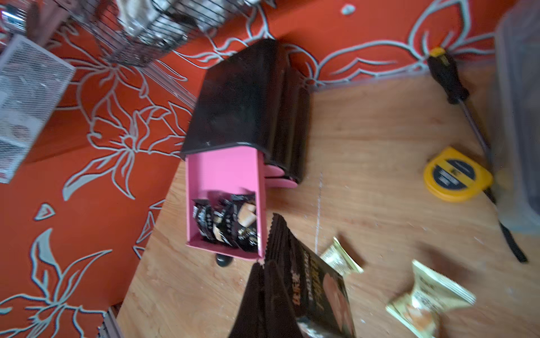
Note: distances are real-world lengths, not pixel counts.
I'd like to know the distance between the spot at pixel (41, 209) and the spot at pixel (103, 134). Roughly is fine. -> Approx. 23 centimeters.
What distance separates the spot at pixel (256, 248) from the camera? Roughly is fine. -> Approx. 28 centimeters.
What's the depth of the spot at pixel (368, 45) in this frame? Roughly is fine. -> Approx. 35 centimeters.
